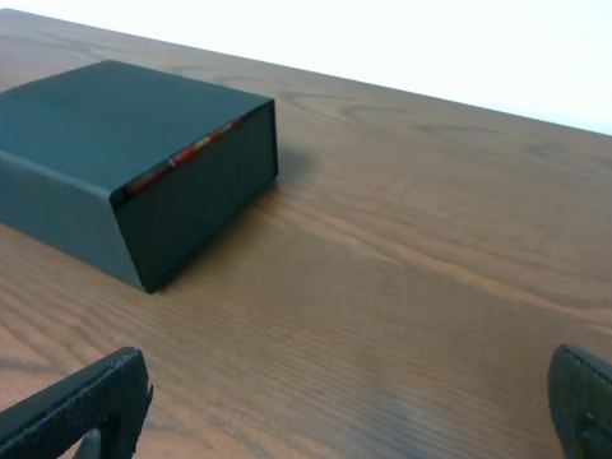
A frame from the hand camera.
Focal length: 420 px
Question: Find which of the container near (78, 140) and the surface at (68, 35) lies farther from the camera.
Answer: The surface at (68, 35).

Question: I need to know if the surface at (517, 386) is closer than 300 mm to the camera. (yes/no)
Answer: yes

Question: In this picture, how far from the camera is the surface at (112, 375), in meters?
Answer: Roughly 0.088 m.

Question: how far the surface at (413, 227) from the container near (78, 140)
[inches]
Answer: Somewhere around 10.7 in.

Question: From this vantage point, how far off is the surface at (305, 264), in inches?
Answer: 13.2 in from the camera.

